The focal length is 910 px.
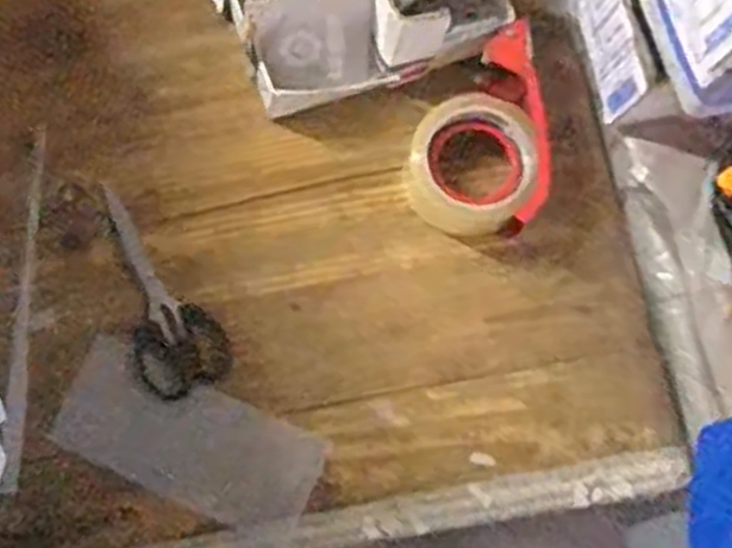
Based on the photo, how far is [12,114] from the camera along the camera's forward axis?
74.1cm

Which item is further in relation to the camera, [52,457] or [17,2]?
[17,2]

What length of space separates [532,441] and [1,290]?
1.417 ft

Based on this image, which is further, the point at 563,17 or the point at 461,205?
the point at 563,17

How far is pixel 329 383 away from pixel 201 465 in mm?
118

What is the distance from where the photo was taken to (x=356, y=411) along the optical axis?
28.21 inches

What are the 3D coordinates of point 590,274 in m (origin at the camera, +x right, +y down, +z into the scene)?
(0.177, -0.001, 0.766)

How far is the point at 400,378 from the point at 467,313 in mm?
75

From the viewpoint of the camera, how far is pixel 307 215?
74.3cm

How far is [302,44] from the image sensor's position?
72.5cm

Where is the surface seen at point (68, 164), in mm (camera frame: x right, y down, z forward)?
(-249, -91, 737)

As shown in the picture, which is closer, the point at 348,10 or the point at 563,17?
the point at 348,10

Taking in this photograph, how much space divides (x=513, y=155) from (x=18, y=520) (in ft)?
1.551

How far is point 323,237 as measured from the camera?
739 mm

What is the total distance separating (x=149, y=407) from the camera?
70.4 cm

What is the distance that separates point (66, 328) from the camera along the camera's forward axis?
0.707 m

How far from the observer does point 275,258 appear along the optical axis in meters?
0.732

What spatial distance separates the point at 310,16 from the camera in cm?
71.1

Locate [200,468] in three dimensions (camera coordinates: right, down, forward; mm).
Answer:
(-129, 152, 705)

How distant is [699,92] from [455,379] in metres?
0.268

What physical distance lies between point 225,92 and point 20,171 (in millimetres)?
185
